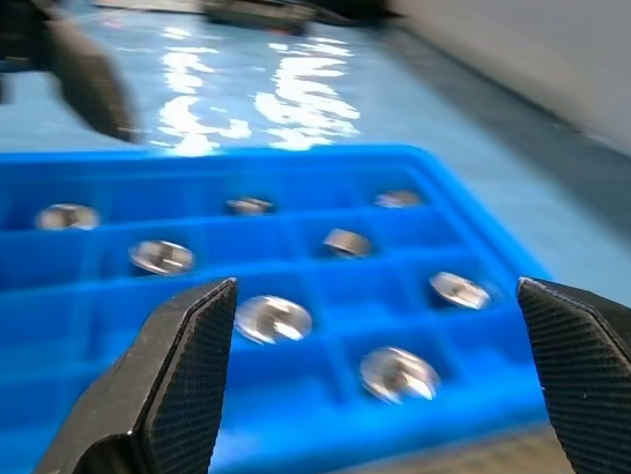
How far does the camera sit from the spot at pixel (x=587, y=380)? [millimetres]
76 mm

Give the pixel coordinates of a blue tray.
(x=309, y=315)

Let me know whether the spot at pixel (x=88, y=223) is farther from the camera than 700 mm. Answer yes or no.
no

